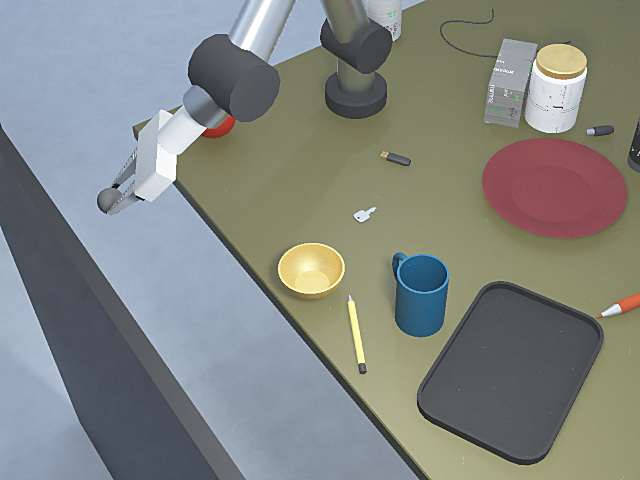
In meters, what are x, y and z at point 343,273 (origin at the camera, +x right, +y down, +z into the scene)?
(0.034, 0.048, 1.347)

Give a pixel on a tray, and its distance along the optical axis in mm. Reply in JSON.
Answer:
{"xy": [511, 372], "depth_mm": 1270}

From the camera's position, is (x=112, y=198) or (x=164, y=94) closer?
(x=112, y=198)

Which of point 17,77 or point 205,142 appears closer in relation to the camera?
point 205,142

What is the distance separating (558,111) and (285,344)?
36.66 inches

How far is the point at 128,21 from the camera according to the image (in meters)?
3.10

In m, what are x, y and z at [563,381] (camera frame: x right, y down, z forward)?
(0.324, 0.189, 1.258)

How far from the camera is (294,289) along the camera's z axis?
1.33 m

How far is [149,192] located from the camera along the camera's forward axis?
129.3 centimetres

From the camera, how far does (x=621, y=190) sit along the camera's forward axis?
4.834 ft

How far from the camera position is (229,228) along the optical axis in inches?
57.71

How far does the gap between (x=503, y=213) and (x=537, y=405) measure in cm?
33.4

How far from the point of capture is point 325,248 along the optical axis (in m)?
1.38

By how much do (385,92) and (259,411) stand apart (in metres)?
0.82

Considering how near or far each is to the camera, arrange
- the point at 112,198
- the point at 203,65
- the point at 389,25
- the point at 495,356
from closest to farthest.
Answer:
1. the point at 203,65
2. the point at 495,356
3. the point at 112,198
4. the point at 389,25

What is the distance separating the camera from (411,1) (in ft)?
10.31

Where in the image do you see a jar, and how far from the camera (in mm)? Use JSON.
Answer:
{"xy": [555, 88], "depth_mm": 1518}

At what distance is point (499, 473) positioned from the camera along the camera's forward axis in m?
1.17

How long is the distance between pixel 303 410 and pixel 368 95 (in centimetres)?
79.1
